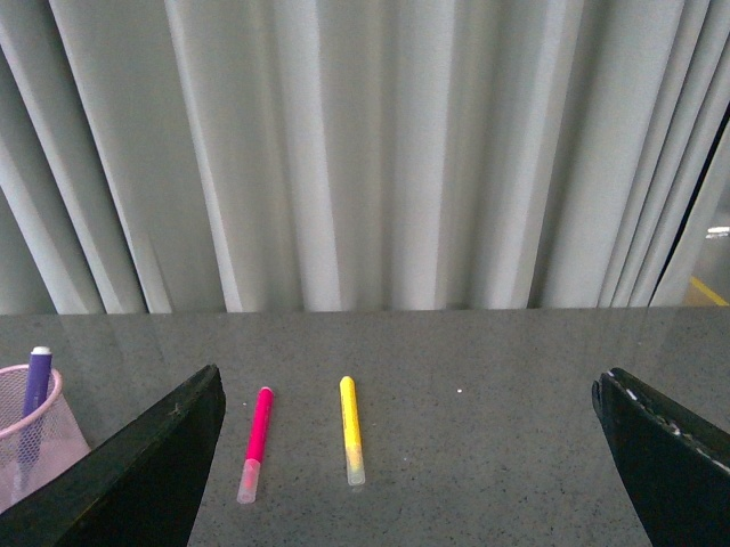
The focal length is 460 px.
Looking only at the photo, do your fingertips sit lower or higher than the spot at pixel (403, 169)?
lower

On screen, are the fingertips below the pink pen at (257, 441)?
no

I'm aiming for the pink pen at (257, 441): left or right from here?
left

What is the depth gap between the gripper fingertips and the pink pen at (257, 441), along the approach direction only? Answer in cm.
22.4 centimetres

